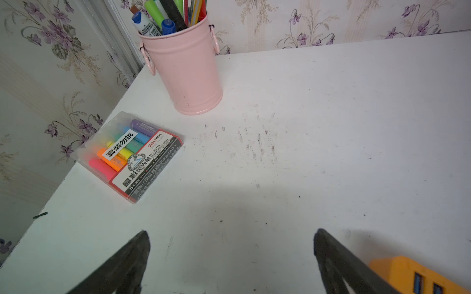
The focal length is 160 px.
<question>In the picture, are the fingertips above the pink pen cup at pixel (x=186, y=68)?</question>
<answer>No.</answer>
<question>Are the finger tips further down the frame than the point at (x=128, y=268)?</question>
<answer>No.</answer>
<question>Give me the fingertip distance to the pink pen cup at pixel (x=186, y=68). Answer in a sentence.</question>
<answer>From the end effector fingertips to the pink pen cup at pixel (x=186, y=68) it is 217 mm.</answer>
